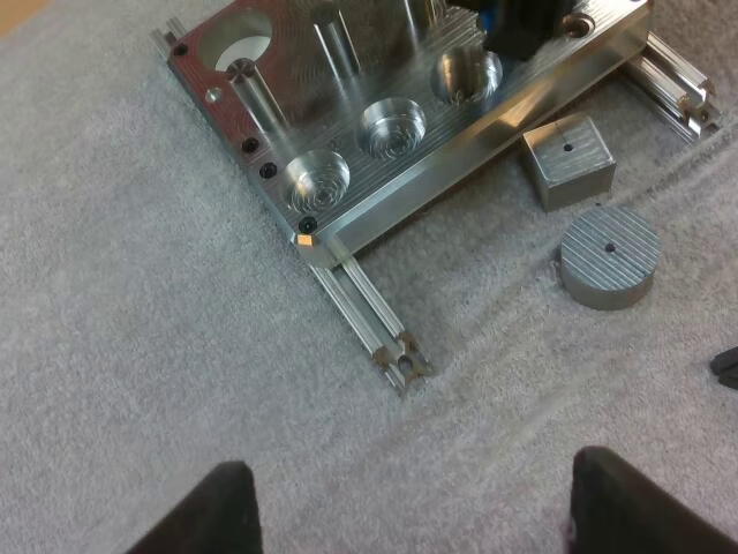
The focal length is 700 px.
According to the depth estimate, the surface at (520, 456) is fourteen inches from the camera.
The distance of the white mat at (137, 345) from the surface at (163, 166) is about five inches.
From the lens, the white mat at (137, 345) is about seventeen inches away.
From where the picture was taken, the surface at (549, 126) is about sixteen inches away.
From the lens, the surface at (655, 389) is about fourteen inches away.
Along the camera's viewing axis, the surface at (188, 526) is three inches out.
